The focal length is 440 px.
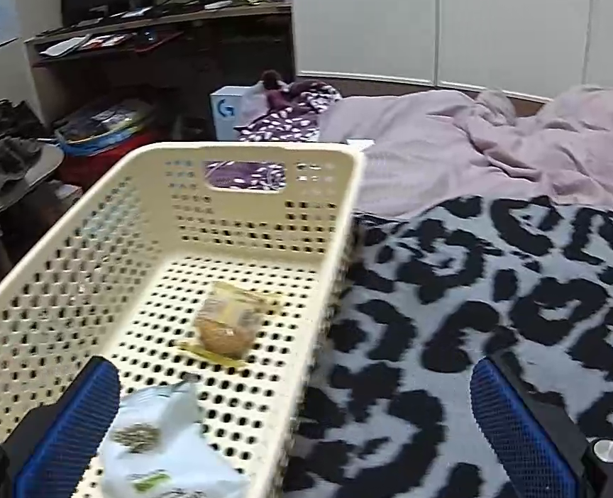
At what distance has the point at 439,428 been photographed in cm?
18.6

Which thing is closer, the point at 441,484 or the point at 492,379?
the point at 492,379

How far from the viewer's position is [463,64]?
1.139 meters

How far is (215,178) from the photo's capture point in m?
0.356

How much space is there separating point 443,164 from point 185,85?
67.71 inches

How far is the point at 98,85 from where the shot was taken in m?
2.189

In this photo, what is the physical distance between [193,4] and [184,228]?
1.520m

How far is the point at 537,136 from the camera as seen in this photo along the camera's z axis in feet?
2.659

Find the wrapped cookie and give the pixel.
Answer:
(229, 328)

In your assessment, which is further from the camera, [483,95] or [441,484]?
[483,95]

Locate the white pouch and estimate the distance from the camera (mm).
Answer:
(169, 477), 193 mm

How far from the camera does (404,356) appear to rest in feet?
0.729

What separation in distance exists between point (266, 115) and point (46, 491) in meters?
1.298

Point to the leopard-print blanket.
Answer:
(474,342)

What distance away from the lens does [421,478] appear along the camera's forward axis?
16.7 cm

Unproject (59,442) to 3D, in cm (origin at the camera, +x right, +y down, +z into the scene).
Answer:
(-5.1, 4.1, 7.4)

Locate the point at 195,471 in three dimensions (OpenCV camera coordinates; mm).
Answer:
(-57, 117, 202)

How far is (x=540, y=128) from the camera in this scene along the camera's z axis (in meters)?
0.918

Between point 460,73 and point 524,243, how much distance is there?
104.8 cm

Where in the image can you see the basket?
[183,342]

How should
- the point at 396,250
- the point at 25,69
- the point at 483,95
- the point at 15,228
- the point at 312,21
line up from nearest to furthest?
the point at 396,250, the point at 483,95, the point at 312,21, the point at 15,228, the point at 25,69
